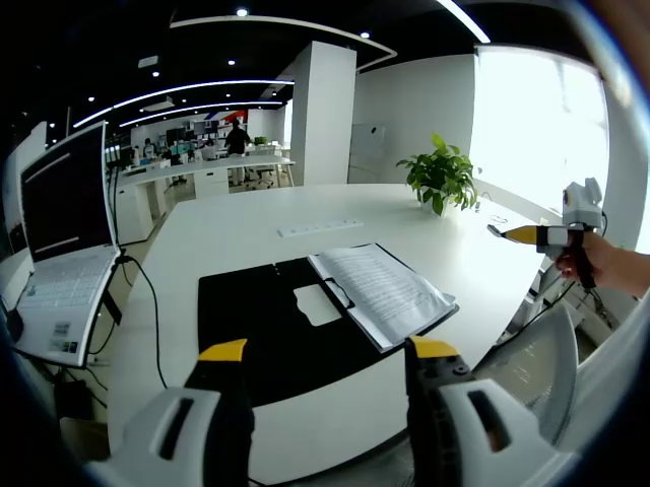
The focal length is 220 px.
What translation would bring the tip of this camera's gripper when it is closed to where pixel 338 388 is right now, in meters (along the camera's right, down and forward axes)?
(0.012, 0.139, 0.128)

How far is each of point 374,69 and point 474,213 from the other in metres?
3.548

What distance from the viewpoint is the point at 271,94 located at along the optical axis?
5338 mm

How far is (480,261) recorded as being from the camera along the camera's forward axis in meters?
0.567

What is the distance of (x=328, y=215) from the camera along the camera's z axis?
809mm

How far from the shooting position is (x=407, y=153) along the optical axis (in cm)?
277.8

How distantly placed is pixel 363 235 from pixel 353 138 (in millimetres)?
3330

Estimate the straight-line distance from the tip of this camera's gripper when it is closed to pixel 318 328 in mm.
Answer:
240

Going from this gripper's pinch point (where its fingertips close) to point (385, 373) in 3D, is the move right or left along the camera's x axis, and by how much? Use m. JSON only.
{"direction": "right", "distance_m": 0.081}

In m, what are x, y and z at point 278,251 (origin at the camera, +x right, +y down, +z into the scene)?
(-0.129, 0.020, 0.557)

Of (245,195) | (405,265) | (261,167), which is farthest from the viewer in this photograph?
(261,167)

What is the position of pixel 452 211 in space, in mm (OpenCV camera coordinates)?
(690, -177, 1030)

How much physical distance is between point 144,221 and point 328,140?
2704 mm

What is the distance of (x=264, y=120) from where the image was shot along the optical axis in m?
5.852

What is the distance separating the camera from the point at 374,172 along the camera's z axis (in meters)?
3.475

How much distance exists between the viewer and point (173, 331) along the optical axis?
0.286 meters

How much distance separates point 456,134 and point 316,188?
2112mm

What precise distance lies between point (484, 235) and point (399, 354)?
0.779 meters

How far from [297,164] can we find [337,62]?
170.9 cm

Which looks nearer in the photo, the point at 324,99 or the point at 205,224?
the point at 205,224

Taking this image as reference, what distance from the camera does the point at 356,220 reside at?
78.4 cm

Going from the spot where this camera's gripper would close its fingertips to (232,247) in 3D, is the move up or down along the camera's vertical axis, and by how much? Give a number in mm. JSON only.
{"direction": "up", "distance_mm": 49}

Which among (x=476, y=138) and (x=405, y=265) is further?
(x=476, y=138)

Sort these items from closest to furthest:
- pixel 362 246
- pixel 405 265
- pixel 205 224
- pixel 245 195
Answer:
pixel 405 265, pixel 362 246, pixel 205 224, pixel 245 195

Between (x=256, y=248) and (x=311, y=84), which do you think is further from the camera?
(x=311, y=84)

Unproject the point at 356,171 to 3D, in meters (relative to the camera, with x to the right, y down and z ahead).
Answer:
(0.555, -1.356, 3.864)

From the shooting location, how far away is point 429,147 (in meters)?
2.442
